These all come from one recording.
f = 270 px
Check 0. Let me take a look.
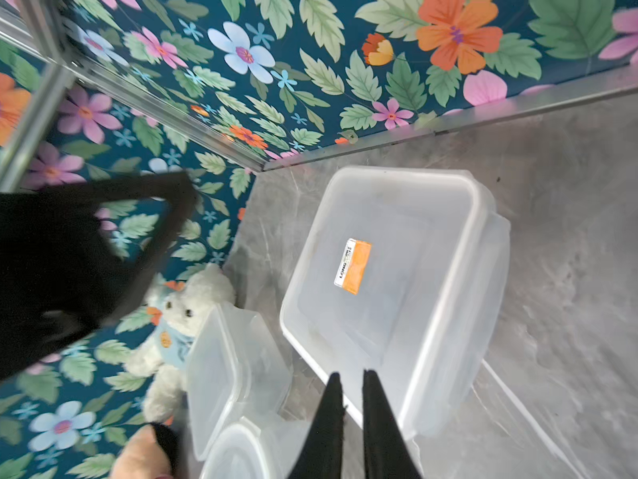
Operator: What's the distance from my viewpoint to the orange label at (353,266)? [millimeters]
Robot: It's 227 millimetres away.
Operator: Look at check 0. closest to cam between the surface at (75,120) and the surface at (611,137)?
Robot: The surface at (611,137).
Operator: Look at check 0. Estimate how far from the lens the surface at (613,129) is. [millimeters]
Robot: 174 millimetres from the camera.
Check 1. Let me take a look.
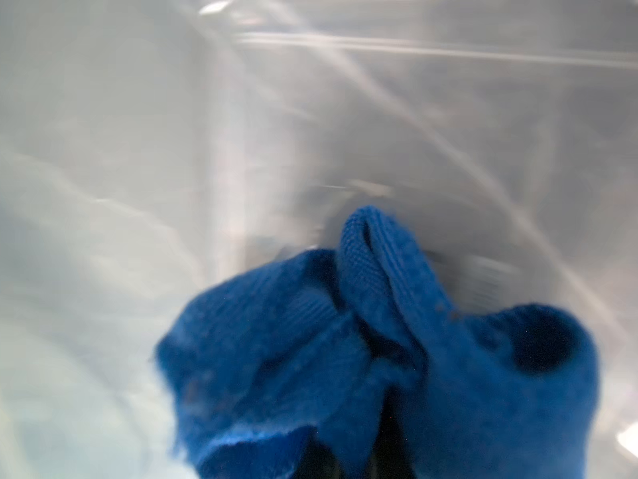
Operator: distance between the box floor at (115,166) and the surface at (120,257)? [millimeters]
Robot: Roughly 37 millimetres in a straight line.
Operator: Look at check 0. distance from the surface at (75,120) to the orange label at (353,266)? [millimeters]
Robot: Straight line: 644 millimetres.
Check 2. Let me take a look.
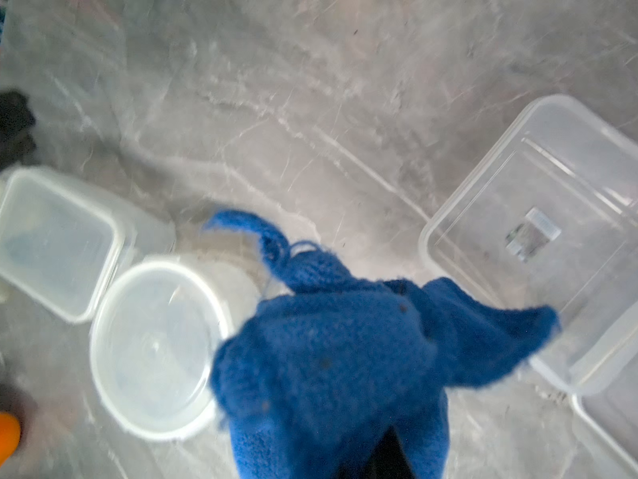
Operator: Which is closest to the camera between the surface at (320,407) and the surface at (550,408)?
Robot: I'd say the surface at (320,407).
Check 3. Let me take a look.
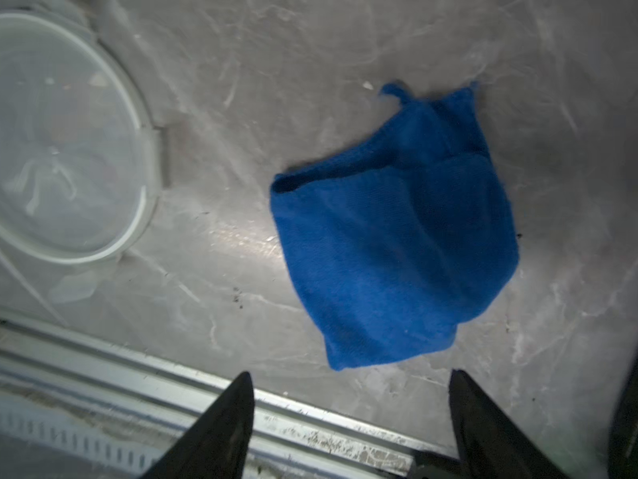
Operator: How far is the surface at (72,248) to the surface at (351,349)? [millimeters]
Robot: Around 227 millimetres.
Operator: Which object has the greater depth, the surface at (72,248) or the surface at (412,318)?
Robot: The surface at (72,248) is farther.
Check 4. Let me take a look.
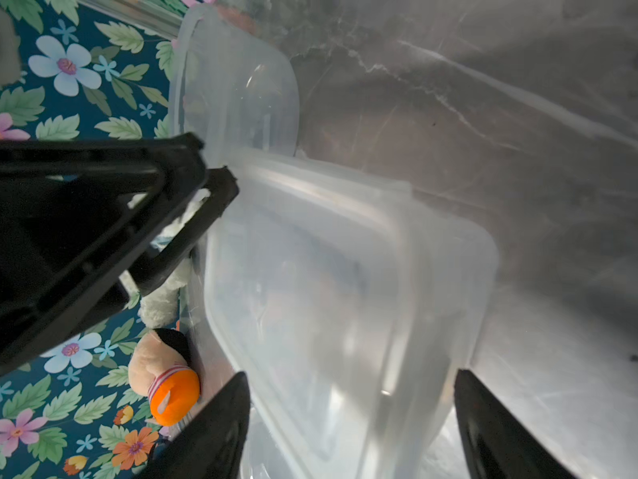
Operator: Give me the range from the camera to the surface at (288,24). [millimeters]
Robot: The camera is 263 millimetres from the surface at (288,24).
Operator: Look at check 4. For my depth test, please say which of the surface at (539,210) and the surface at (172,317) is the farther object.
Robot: I think the surface at (172,317).
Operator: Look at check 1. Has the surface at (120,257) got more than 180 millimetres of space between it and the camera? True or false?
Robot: false
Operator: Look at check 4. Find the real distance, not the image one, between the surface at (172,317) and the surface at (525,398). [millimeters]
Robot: They're about 611 millimetres apart.
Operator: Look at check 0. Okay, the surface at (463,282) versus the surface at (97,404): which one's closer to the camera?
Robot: The surface at (463,282) is closest.
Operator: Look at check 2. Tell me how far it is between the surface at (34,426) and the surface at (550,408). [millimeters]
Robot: roughly 666 millimetres
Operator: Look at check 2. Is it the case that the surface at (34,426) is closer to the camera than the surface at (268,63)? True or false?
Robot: false
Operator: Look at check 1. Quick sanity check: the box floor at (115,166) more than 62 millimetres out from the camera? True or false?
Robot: true
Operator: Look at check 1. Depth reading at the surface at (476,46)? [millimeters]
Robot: Roughly 73 millimetres.
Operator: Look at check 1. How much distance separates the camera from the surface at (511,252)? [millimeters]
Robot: About 90 millimetres.
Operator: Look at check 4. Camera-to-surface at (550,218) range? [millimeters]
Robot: Estimated at 105 millimetres.
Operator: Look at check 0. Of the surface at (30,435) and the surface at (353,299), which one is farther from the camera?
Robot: The surface at (30,435) is deeper.
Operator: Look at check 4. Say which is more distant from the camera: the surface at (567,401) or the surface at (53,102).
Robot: The surface at (53,102) is farther.
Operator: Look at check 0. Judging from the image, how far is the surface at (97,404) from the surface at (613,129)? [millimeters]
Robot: They're about 917 millimetres apart.
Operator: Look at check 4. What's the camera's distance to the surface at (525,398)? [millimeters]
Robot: Around 114 millimetres.
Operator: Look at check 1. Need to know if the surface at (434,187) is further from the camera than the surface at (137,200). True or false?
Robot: false
